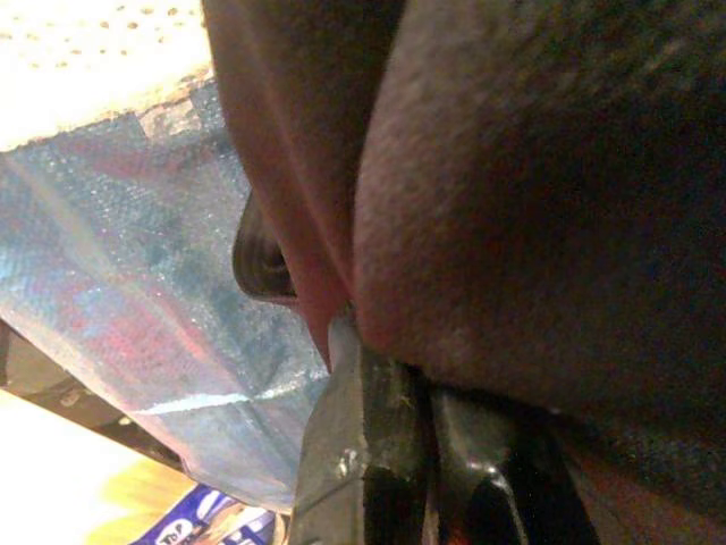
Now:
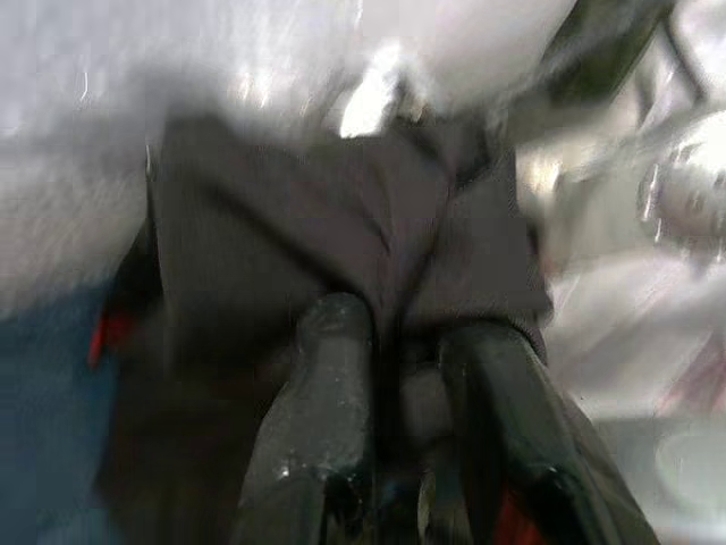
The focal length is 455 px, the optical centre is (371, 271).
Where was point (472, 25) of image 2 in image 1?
out of view
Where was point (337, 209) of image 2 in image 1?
moved
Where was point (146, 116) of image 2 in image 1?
out of view
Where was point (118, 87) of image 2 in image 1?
out of view
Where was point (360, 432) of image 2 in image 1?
on the gripper
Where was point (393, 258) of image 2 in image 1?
moved
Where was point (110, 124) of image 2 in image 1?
out of view
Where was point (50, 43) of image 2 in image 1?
out of view
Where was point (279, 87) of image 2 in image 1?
out of view
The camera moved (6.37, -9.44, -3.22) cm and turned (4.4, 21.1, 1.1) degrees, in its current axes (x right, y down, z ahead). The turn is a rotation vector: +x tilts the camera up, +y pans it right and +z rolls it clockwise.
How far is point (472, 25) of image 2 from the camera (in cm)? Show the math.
In image 1: out of view, so can't triangulate
Depth ≈ 26.9 cm
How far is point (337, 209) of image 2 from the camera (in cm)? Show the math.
In image 1: it moved, so can't triangulate
Depth ≈ 10.2 cm
